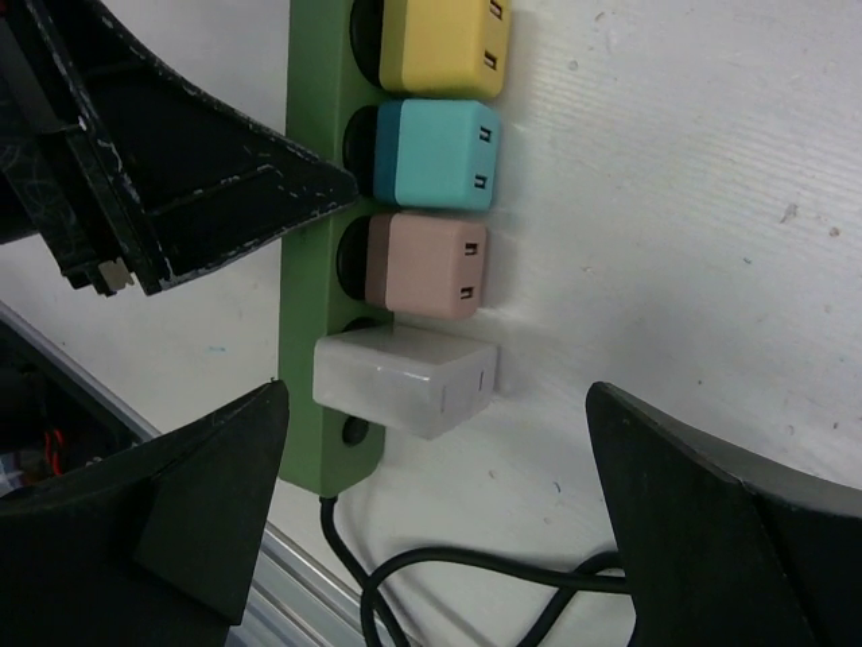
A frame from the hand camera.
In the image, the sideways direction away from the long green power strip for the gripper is right.
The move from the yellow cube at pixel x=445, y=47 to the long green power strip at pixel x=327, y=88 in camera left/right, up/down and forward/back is 4.5 cm to the left, 1.2 cm down and 0.6 cm forward.
